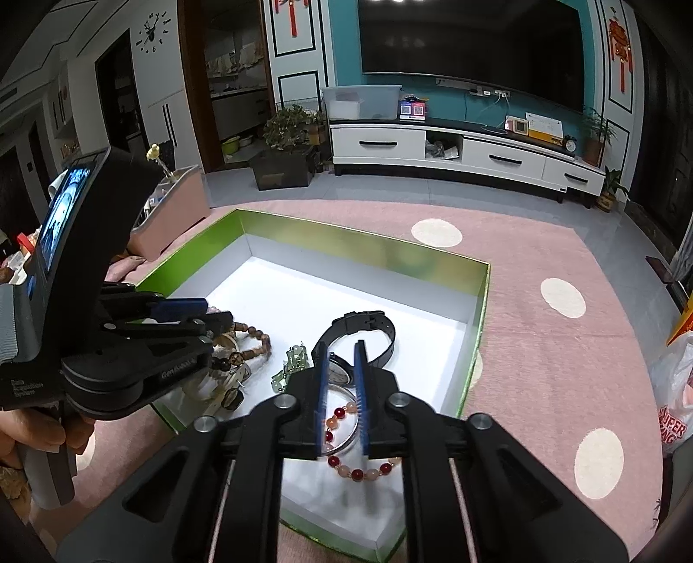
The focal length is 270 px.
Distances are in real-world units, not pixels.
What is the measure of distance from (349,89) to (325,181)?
25.03 inches

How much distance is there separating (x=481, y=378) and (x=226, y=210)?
48.2 centimetres

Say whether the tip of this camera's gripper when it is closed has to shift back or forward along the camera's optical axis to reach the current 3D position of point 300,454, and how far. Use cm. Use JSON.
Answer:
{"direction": "back", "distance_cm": 6.6}

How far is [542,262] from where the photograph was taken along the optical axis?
286 millimetres

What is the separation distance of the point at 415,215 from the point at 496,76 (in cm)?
173.8

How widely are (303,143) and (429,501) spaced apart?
1967mm

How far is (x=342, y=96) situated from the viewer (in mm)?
1351

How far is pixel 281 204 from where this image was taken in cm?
43.4

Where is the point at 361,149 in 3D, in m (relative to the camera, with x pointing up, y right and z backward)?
(0.837, 0.120, -1.545)

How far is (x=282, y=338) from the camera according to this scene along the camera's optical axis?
0.775 feet

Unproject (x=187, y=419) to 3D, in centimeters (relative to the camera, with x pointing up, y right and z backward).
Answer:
(-11.4, -12.8, -17.1)

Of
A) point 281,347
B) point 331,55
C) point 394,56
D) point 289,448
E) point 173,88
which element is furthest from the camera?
point 173,88

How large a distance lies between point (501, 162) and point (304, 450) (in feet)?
5.971

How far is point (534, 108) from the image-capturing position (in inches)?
47.74

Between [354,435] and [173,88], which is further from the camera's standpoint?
[173,88]

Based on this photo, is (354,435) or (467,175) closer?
(354,435)

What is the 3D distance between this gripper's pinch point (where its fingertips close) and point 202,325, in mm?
84

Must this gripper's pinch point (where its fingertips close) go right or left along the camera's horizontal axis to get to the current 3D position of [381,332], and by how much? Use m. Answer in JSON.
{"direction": "right", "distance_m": 0.033}

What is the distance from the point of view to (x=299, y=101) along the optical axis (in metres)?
1.647

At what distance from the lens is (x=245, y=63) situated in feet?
8.808

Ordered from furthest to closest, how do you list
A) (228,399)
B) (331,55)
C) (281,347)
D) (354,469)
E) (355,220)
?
(331,55)
(355,220)
(281,347)
(228,399)
(354,469)

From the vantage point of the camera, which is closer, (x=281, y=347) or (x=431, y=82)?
(x=281, y=347)

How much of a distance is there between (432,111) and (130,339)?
2.012 meters

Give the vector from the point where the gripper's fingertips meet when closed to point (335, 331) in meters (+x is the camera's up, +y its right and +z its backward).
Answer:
(-0.005, -0.007, -0.092)

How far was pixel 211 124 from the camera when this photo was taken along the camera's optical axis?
6.865 ft

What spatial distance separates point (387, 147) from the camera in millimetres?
1505

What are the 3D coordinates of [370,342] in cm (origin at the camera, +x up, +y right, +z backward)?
(-5.3, 2.4, -22.5)
